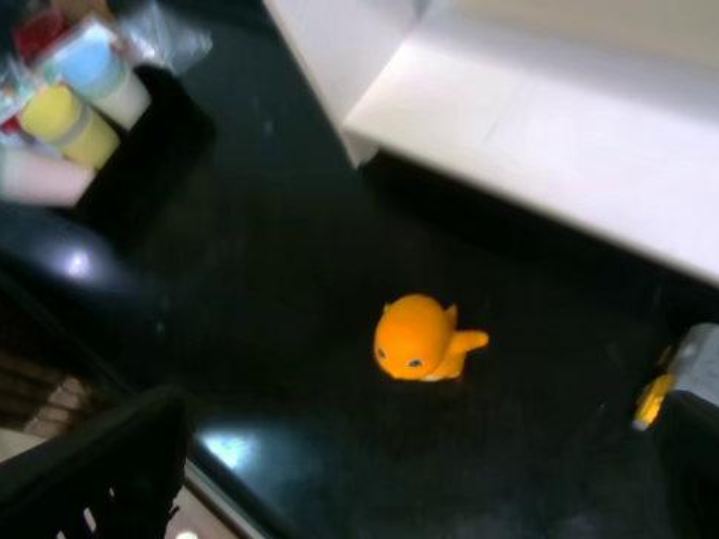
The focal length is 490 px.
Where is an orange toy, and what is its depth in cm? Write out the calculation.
Position in the image: (423, 346)
Edge pixels: (417, 378), (441, 307)
Apparent span = √((441 - 417)² + (378 - 307)²) = 75 px
True span ≈ 6.3 cm
Distance from the camera = focal length × true span / apparent span = 490 × 6.3 / 75 = 41.2 cm
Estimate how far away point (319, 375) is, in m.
0.516
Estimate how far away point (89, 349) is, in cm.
59.0
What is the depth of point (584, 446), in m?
0.436
